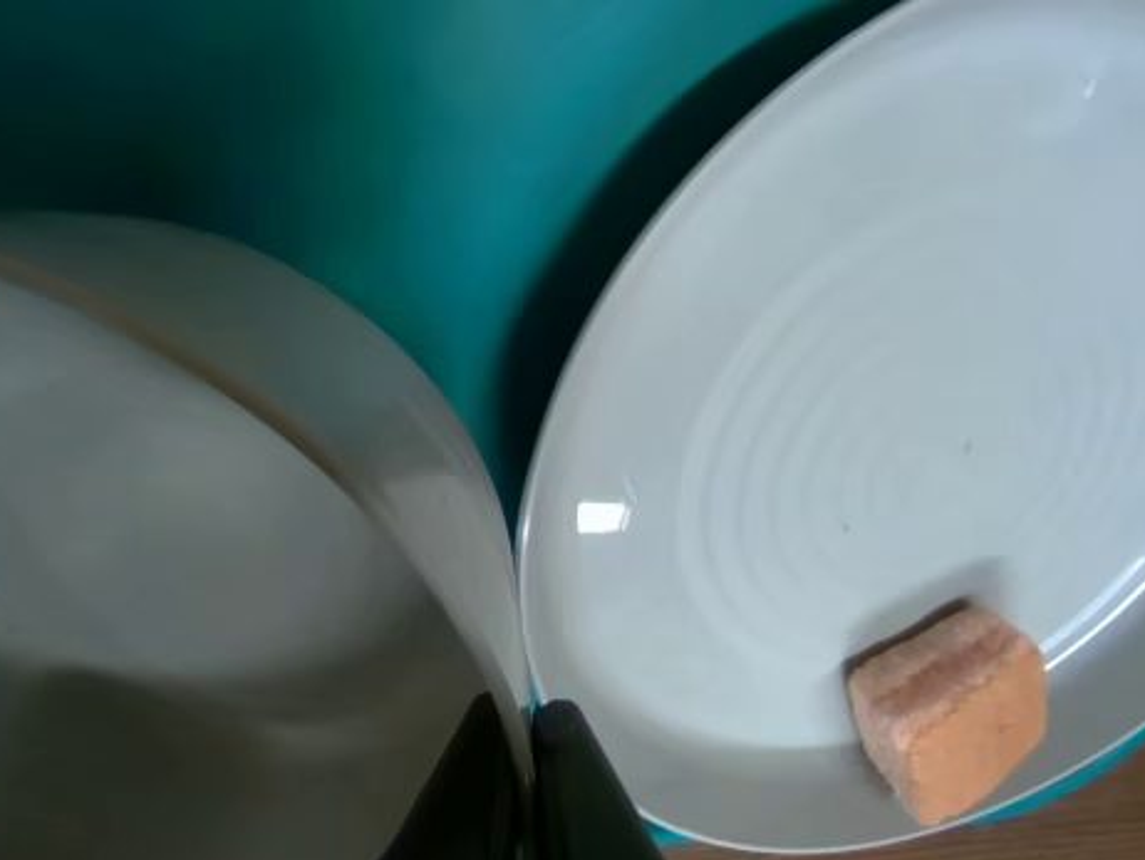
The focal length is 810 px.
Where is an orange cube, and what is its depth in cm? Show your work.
Position in the image: (945, 707)
Edges: (868, 754), (1041, 662)
Size in the image = √((1041 - 868)² + (754 - 662)²) = 196 px
Actual size ≈ 4.2 cm
Distance from the camera = focal length · actual size / size in the image = 810 · 4.2 / 196 = 17.4 cm
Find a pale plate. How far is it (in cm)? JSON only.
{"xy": [920, 422], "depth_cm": 16.3}
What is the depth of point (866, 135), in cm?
13.1
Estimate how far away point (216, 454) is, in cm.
12.9
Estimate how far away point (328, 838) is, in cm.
14.1
